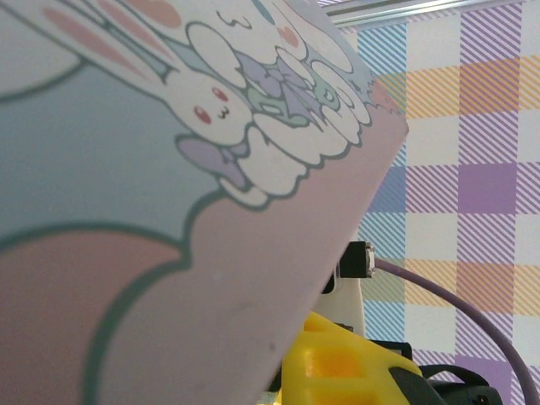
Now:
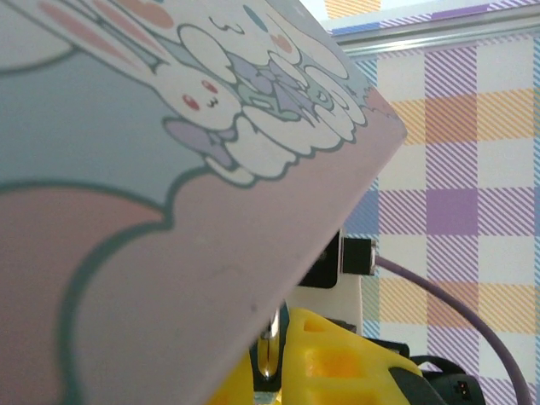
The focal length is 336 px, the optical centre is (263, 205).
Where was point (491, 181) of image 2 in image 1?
[533, 153]
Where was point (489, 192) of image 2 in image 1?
[530, 166]
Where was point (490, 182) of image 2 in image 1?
[532, 155]
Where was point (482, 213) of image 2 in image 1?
[521, 190]
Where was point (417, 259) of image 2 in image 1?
[446, 239]
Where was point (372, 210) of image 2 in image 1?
[399, 187]
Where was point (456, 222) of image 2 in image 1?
[491, 200]
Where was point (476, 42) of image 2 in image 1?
out of view
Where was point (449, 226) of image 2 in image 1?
[483, 204]
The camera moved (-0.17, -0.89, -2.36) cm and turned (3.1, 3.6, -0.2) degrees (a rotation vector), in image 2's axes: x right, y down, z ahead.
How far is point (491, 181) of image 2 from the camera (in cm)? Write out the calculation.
Same point in image 1: (533, 153)
Lens distortion: small
With the camera's turn undone = (533, 153) rotated by (-3.1, -3.6, 0.2) degrees = (498, 174)
Shift in x = 498 - 491 = 7 px, too small to triangulate
Estimated depth ~ 61.8 cm
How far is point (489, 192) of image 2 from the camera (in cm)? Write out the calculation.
Same point in image 1: (530, 166)
Lens distortion: small
With the camera's turn undone = (530, 166) rotated by (-3.1, -3.6, 0.2) degrees = (496, 187)
Shift in x = 496 - 489 = 7 px, too small to triangulate
Estimated depth ~ 61.8 cm
